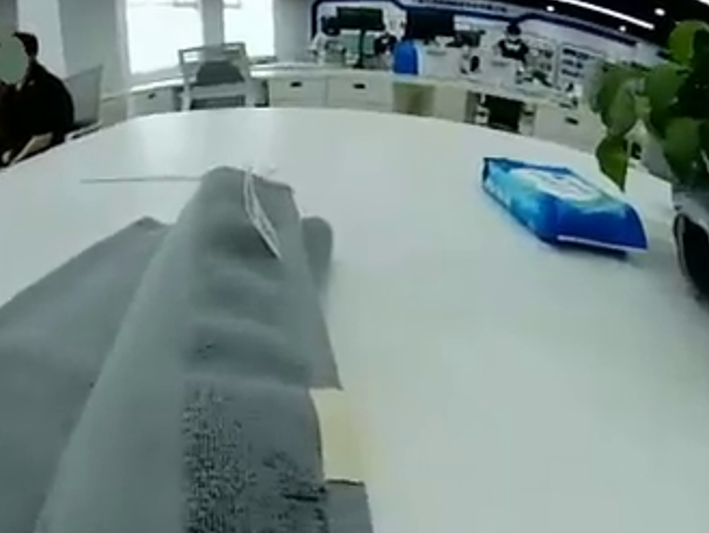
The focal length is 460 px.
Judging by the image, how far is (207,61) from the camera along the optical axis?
104.50 inches

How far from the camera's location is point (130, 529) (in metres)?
0.10

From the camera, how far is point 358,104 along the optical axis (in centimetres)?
256.2

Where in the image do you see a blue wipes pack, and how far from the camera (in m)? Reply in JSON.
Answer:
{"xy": [563, 201], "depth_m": 0.352}

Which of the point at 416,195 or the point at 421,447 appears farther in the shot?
the point at 416,195

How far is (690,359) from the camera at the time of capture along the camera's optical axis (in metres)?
0.23

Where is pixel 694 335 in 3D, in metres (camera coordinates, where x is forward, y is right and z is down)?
(0.253, 0.238, 0.027)

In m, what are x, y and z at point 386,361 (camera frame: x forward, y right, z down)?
(0.207, 0.015, 0.043)

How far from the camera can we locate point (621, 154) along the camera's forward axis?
38.5 cm

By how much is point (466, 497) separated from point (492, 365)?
0.08m

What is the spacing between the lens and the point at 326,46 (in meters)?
4.91

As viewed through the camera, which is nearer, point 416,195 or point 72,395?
point 72,395

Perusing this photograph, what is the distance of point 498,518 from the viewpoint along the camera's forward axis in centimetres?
13.1

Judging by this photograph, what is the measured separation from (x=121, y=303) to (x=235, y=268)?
80 millimetres

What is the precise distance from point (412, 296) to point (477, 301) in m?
0.04

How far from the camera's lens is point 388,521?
129 mm

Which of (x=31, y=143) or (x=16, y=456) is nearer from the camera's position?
(x=16, y=456)

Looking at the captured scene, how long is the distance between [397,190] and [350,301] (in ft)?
0.70
